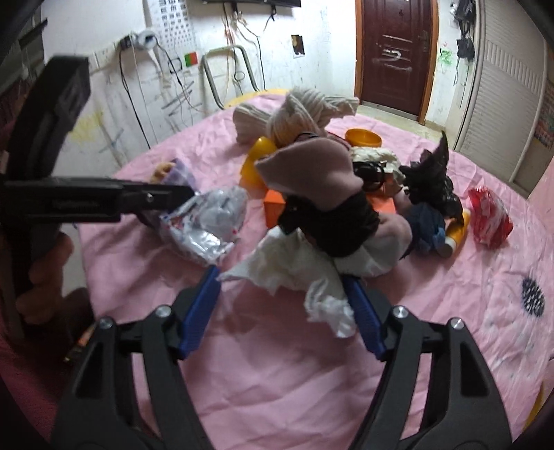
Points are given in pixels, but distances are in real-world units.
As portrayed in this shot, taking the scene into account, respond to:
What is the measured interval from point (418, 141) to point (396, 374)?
0.268 m

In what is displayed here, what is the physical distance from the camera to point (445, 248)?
12.1cm

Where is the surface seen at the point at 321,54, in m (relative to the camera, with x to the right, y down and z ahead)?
(0.428, -1.707, 1.702)

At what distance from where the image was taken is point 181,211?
0.133 metres

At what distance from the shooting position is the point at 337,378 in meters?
0.087

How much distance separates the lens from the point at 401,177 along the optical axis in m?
0.150

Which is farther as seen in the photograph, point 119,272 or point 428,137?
point 428,137

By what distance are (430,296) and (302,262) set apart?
0.093 metres

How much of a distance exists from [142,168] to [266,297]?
236 mm

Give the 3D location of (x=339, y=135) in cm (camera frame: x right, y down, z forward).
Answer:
(7.1, -10.1, 24.0)

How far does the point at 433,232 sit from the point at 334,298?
0.087 meters

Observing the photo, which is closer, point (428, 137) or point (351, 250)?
point (351, 250)

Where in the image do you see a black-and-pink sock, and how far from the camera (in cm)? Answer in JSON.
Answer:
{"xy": [325, 197], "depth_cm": 9.6}

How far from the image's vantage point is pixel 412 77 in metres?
1.602

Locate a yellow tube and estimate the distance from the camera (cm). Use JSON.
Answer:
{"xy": [457, 231], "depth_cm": 12.4}

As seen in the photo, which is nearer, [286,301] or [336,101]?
[286,301]

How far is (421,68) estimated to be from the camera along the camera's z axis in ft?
4.774

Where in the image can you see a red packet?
(489, 216)

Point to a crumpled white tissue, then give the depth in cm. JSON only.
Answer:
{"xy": [298, 266], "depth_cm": 10.6}

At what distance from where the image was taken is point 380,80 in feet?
6.068

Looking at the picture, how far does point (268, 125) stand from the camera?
19.0cm
